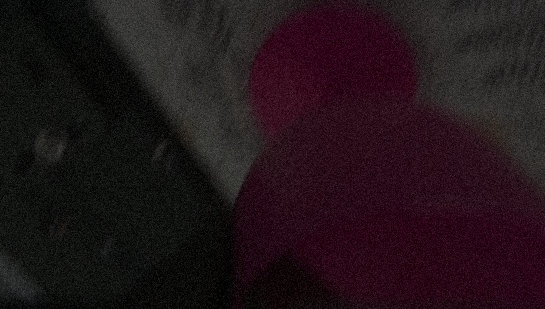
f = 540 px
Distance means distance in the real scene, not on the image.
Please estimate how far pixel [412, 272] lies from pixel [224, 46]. Roughly 14.1 cm.
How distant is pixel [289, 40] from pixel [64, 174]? Approximately 13.7 cm.
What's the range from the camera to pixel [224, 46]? It's roughly 24.6 cm from the lens.
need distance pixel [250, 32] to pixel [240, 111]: roughly 3.9 cm
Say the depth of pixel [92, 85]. It's roughly 25.0 cm from the lens.
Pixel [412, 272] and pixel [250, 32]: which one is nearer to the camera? Pretty sure it's pixel [412, 272].
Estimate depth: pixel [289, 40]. That's 23.2 cm.
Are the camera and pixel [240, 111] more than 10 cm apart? Yep.
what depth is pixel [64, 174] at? 27.2 cm.
